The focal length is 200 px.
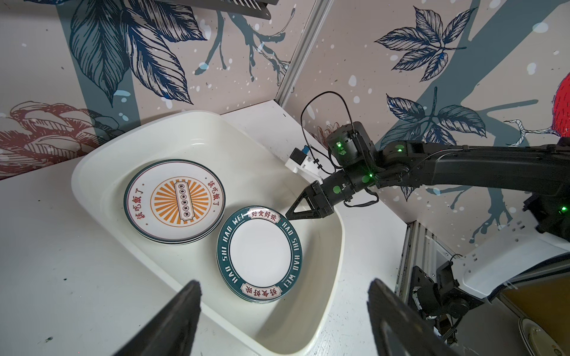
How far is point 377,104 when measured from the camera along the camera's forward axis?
688mm

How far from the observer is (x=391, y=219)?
0.72m

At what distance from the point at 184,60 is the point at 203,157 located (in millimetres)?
216

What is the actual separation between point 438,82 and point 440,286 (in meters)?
0.51

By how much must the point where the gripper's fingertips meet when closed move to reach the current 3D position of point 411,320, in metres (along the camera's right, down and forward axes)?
(0.044, -0.004, -0.026)

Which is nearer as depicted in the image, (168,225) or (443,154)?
(443,154)

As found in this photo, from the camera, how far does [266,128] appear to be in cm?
71.9

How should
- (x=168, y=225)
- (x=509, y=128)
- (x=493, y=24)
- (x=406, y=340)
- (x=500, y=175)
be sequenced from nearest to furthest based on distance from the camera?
(x=406, y=340) → (x=500, y=175) → (x=168, y=225) → (x=493, y=24) → (x=509, y=128)

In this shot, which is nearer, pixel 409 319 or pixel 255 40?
pixel 409 319

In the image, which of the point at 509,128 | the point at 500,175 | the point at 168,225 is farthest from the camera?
the point at 509,128

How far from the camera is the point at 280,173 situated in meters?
0.51

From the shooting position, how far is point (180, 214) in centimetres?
39.9

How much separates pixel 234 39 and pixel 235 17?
49 mm

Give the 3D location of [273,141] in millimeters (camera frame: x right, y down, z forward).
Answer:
(-36, -105, 692)

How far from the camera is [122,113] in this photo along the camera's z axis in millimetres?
434

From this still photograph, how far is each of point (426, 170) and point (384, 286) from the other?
1.022 feet

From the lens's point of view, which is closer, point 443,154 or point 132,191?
point 443,154

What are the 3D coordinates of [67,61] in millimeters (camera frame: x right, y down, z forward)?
(-343, -167, 318)

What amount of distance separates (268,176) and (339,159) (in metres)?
0.20

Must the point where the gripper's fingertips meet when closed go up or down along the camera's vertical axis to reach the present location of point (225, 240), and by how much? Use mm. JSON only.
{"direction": "down", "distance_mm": 72}

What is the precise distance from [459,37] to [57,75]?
33.43 inches

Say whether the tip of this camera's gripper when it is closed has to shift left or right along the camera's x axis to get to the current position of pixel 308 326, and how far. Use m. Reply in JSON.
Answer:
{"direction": "right", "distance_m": 0.042}

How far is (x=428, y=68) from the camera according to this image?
569mm

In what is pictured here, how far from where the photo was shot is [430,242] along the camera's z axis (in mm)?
729

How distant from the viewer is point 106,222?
0.908 ft

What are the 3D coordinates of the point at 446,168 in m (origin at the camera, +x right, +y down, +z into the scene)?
(0.256, -0.008, 0.317)

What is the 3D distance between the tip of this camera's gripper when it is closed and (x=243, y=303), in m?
0.34
